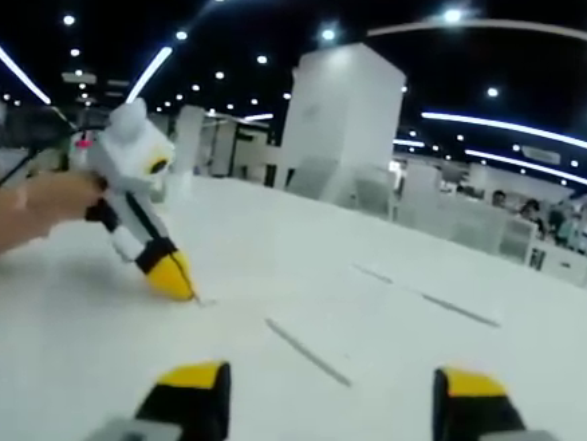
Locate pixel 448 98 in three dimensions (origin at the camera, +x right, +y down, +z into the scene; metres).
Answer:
(2.195, -1.829, 3.387)

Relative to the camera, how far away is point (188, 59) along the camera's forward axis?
3375 millimetres

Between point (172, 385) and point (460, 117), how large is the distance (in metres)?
4.70

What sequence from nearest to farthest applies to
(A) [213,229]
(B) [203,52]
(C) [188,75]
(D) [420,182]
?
(A) [213,229] → (D) [420,182] → (B) [203,52] → (C) [188,75]

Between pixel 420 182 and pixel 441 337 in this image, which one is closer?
pixel 441 337

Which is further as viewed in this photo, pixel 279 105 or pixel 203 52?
pixel 279 105

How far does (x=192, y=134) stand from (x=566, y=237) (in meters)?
6.61

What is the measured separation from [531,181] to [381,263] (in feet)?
16.69

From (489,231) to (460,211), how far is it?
14.6cm

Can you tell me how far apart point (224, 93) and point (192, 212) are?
453.3cm

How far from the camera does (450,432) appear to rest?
5.5 cm

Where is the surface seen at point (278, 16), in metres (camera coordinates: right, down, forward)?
(-0.234, -2.178, 2.440)

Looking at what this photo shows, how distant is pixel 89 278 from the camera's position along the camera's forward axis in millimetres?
244

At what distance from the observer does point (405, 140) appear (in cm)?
426.6

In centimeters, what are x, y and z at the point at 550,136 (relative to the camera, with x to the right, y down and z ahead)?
(406.7, -146.9, 298.1)

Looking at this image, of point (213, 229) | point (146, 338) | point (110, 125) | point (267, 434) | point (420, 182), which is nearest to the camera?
point (267, 434)

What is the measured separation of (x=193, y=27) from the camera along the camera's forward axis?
262.6 cm

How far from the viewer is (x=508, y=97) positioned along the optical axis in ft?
9.06

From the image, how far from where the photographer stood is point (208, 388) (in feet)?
0.27

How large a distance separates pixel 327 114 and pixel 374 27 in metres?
1.10

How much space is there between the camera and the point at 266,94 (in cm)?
439.5

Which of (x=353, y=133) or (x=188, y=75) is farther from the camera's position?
(x=188, y=75)

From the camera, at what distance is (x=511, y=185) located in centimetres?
384.3
